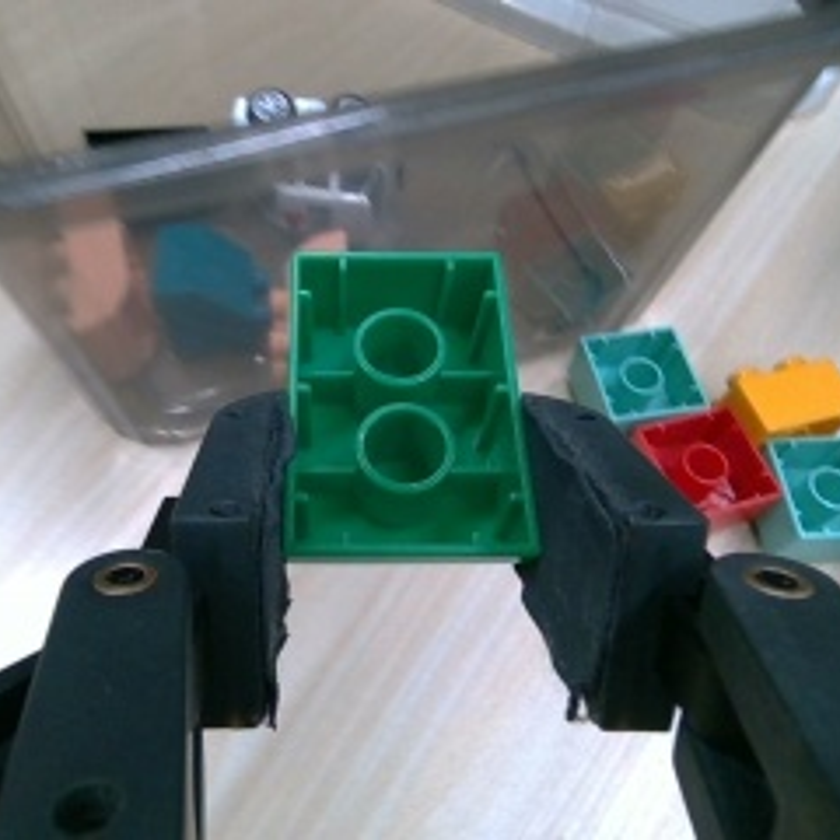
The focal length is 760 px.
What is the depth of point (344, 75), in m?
0.348
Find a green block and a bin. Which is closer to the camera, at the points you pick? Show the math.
Green block: at (414, 509), depth ≈ 9.6 cm
Bin: at (131, 166), depth ≈ 13.3 cm
Depths: 9.6 < 13.3
Answer: green block
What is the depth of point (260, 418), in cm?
9.8
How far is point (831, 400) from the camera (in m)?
0.222
